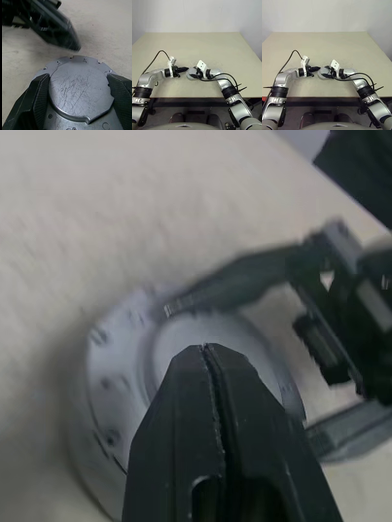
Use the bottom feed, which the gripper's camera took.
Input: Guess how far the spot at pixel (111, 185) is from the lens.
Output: 24.9 cm or so.
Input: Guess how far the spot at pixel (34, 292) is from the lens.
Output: 16.3 cm or so.
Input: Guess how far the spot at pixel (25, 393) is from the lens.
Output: 13.3 cm or so.
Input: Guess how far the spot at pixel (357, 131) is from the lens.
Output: 87.1 cm or so.
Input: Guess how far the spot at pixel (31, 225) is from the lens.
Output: 18.6 cm or so.
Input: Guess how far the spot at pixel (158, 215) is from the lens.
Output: 25.8 cm or so.
